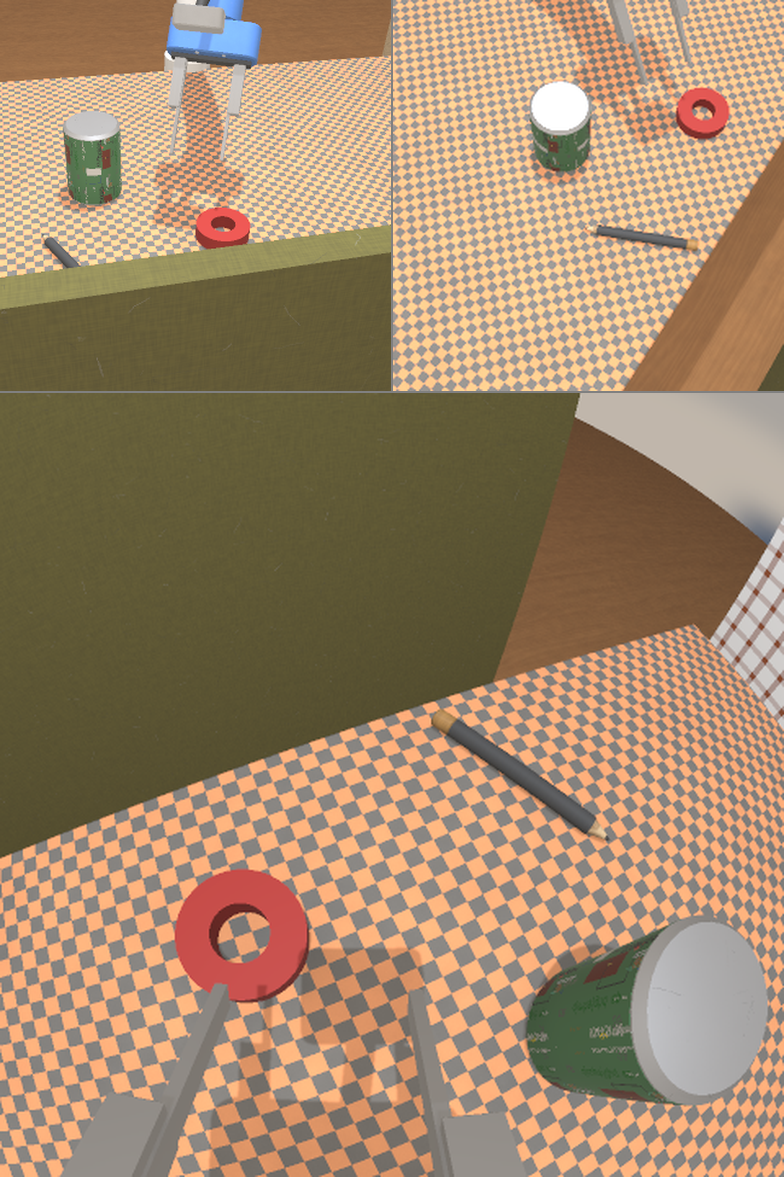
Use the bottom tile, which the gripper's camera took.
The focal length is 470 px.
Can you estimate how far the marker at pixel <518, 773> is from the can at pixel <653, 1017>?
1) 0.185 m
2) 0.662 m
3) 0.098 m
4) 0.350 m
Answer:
1
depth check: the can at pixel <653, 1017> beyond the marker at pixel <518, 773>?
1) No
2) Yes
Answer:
1
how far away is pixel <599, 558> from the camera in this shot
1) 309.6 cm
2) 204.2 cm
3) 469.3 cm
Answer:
2
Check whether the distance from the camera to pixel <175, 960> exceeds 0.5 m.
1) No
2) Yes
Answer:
1
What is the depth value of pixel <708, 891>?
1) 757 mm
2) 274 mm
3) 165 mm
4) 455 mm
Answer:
2
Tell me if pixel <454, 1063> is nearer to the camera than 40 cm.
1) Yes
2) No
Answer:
1
